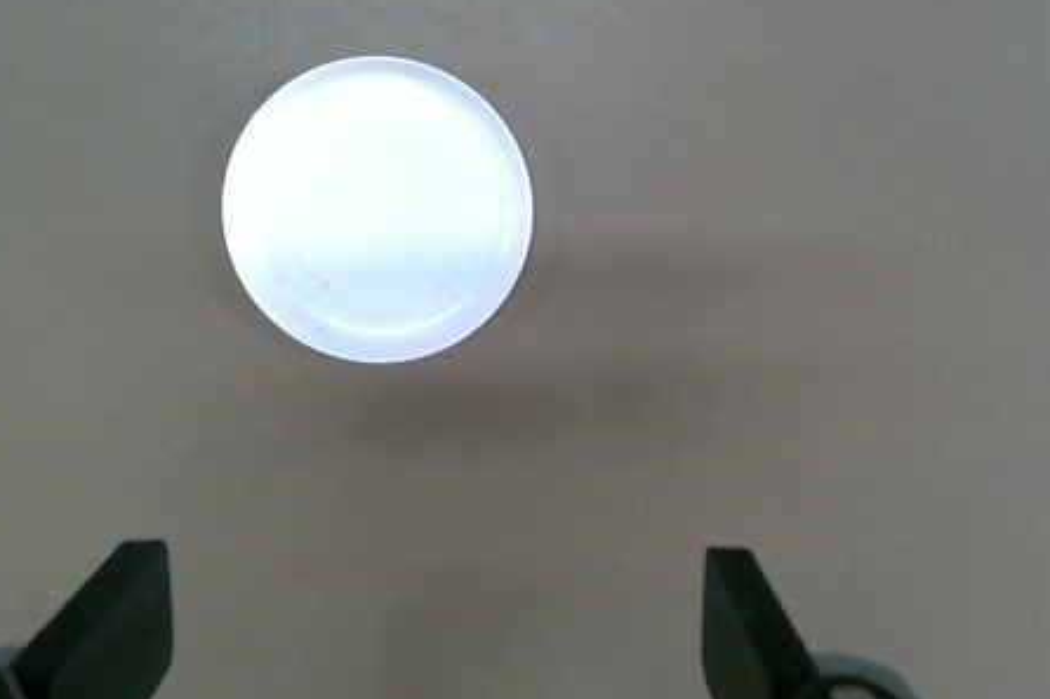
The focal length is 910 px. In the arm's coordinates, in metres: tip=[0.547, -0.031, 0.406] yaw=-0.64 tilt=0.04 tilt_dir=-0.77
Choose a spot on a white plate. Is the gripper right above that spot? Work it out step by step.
White plate: at (380, 210)
Going straight down, the gripper lands at: (454, 254)
Offset right in the picture ≈ -0.045 m
Offset up in the picture ≈ 0.028 m
Picture right, in the arm's axes = (cos(yaw), sin(yaw)) = (cos(-0.64), sin(-0.64)) = (0.802, -0.597)
Picture up, in the arm's axes = (-sin(yaw), cos(yaw)) = (0.597, 0.802)
Move = offset right · picture right + offset up · picture up = -0.045 · (0.802, -0.597) + 0.028 · (0.597, 0.802) = (-0.019, 0.049) m
New position = tip + move = (0.547, -0.031) + (-0.019, 0.049) = (0.528, 0.018) m
Length of the move = √((-0.019)² + 0.049²) = 0.053 m
Lined up (within 0.02 m)? 0.053 ≥ 0.02, so no
